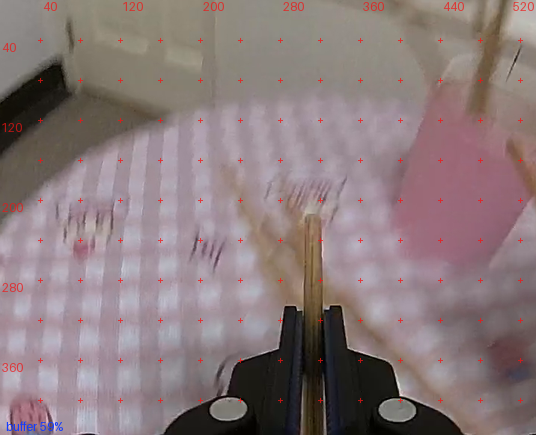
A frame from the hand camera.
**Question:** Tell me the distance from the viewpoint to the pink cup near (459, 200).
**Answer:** 24.3 cm

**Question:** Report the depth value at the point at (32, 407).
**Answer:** 21.5 cm

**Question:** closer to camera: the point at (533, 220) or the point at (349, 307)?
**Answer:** the point at (349, 307)

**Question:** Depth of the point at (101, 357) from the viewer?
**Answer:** 24.0 cm

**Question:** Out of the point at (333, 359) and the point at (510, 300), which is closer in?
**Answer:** the point at (333, 359)

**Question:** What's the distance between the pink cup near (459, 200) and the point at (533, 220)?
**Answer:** 12.4 cm

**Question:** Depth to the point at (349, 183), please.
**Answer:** 33.4 cm

